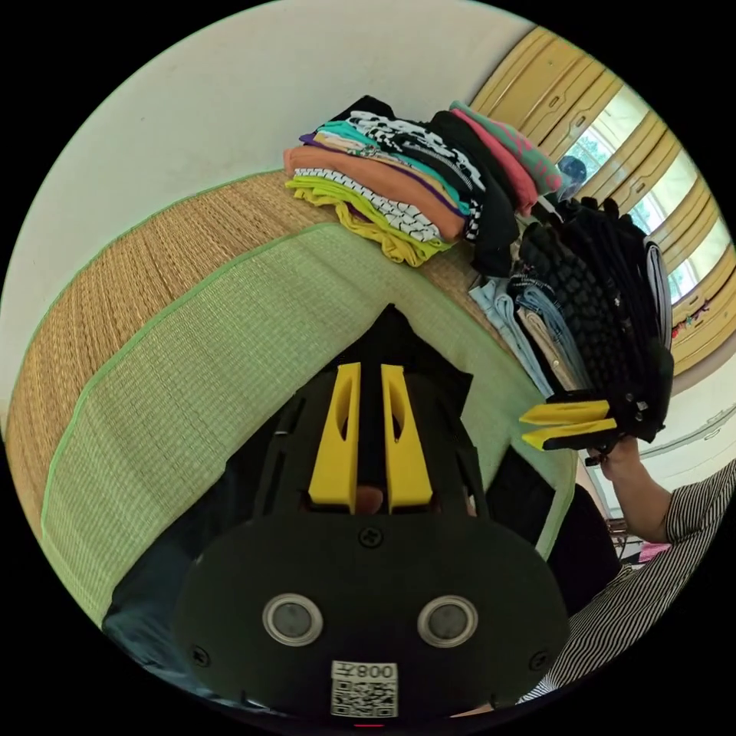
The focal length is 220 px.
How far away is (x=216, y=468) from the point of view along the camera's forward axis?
0.567 feet

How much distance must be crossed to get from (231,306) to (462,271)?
461 mm

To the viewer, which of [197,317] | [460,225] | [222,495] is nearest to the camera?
[222,495]

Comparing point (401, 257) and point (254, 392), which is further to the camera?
point (401, 257)

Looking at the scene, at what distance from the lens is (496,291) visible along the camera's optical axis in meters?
0.379

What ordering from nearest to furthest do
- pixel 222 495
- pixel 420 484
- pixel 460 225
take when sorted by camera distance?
pixel 420 484, pixel 222 495, pixel 460 225

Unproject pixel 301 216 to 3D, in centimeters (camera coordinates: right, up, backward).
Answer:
(-13.7, 30.8, -34.1)

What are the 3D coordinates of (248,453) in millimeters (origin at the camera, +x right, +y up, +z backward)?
(-125, -79, -190)

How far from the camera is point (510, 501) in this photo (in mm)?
263

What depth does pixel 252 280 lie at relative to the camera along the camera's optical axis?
0.258 m

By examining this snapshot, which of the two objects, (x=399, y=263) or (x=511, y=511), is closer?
(x=511, y=511)

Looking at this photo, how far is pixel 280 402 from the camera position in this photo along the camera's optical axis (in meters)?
0.220

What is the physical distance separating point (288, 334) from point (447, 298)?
0.290 metres

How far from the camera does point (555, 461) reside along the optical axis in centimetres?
33.5

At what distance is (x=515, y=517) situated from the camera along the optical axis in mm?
255

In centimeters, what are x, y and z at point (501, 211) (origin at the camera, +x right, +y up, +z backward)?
(21.6, 27.5, -26.1)

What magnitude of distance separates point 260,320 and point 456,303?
0.339 metres

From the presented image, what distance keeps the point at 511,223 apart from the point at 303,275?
1.203 feet

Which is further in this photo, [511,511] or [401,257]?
[401,257]

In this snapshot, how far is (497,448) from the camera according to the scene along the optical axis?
0.974 ft

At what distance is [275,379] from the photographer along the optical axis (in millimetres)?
227

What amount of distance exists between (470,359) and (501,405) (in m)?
0.097

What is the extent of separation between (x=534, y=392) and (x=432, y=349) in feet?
0.888
